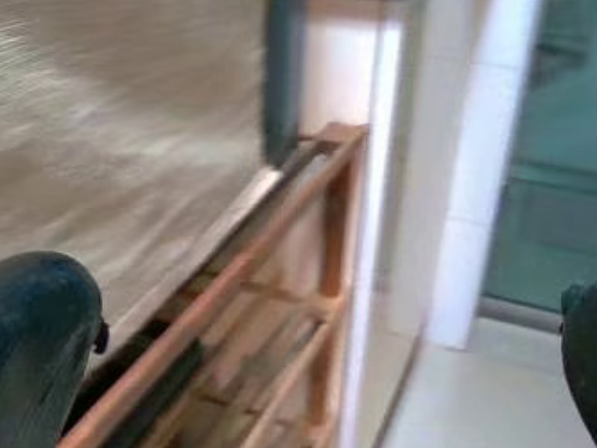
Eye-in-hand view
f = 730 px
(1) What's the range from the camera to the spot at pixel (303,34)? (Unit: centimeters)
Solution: 55.1 cm.
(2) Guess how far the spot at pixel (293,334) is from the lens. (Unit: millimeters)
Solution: 748 mm.
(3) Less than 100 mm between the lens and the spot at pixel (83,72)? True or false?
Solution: False.
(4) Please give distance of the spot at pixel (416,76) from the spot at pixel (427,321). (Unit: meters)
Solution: 0.660 m.
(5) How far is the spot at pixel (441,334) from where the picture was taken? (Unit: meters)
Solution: 1.333 m.
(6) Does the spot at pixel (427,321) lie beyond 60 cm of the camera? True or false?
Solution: True.
